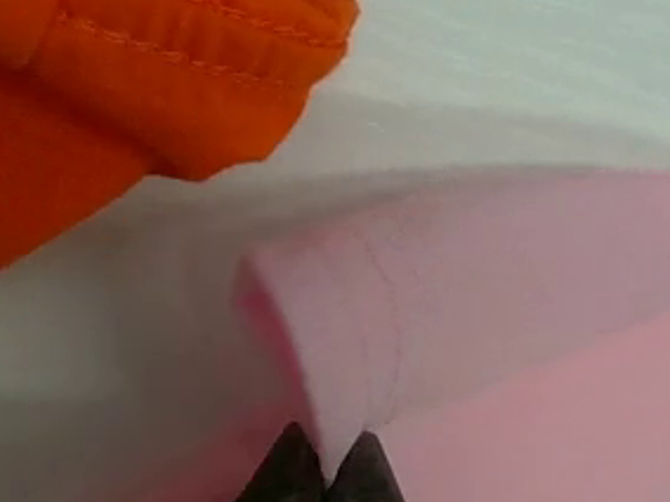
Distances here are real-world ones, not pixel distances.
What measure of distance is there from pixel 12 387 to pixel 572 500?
4.42 inches

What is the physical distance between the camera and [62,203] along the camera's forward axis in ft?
0.424

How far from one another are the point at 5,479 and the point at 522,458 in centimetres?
9.8

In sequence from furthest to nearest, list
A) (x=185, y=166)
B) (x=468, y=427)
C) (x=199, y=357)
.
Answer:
(x=468, y=427)
(x=199, y=357)
(x=185, y=166)

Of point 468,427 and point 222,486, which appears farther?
point 468,427

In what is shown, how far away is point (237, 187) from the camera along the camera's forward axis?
0.529 ft

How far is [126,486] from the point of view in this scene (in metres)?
0.154

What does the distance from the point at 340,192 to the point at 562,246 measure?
1.92 inches

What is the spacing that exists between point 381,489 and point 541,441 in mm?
83

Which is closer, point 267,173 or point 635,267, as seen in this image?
point 267,173

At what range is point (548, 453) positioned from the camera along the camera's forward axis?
185 millimetres

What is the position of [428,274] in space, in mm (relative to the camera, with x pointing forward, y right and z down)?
(174, 18, 5)

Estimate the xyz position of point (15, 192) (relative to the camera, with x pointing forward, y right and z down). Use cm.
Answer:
(12.5, -4.2, -0.8)

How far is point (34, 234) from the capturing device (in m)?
0.128

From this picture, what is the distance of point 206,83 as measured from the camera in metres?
0.125

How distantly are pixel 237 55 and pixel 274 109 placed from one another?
1.2 centimetres

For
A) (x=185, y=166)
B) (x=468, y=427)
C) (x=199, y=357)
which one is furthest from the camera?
(x=468, y=427)

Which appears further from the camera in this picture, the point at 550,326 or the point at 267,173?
the point at 550,326

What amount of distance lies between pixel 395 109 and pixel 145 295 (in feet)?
0.186

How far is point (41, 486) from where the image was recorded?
14.9 cm

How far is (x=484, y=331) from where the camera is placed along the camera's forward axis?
0.179 m

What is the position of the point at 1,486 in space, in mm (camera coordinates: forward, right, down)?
(147, -53, 38)

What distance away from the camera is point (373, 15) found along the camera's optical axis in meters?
0.170
